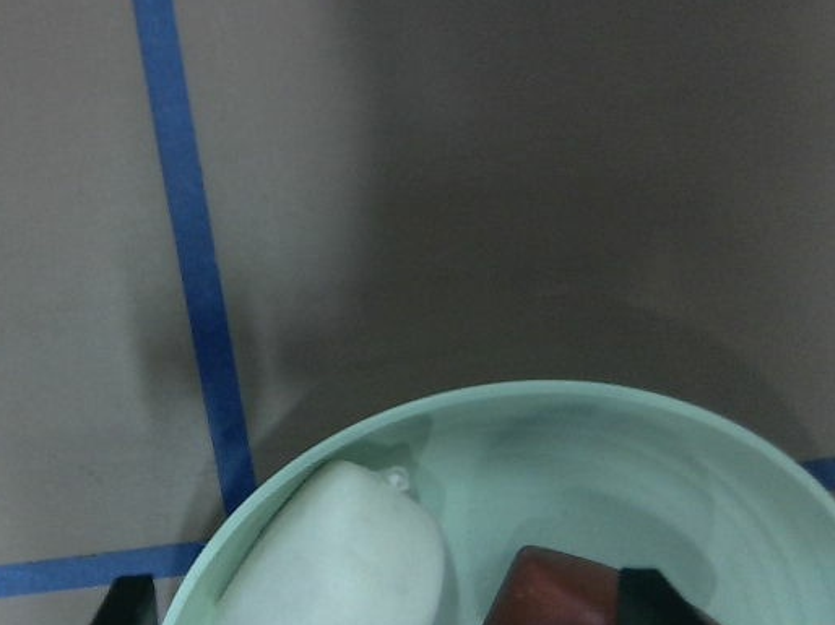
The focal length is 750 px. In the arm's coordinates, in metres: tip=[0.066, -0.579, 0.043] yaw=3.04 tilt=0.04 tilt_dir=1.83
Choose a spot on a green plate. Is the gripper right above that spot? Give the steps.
Green plate: pixel (613, 474)
Where the gripper would land: (375, 557)
Error right in the image ≈ 0.067 m
Error up in the image ≈ 0.008 m
Image right, in the arm's axes = (cos(yaw), sin(yaw)) = (cos(3.04), sin(3.04)) = (-0.995, 0.101)
Image up, in the arm's axes = (-sin(yaw), cos(yaw)) = (-0.101, -0.995)
Move = error right × image right + error up × image up = 0.067 × (-0.995, 0.101) + 0.008 × (-0.101, -0.995) = (-0.067, -0.001) m
New position = tip + move = (0.066, -0.579) + (-0.067, -0.001) = (-0.001, -0.580) m
Distance to move = √((-0.067)² + (-0.001)²) = 0.067 m
Lined up (within 0.02 m)? 0.067 ≥ 0.02, so no
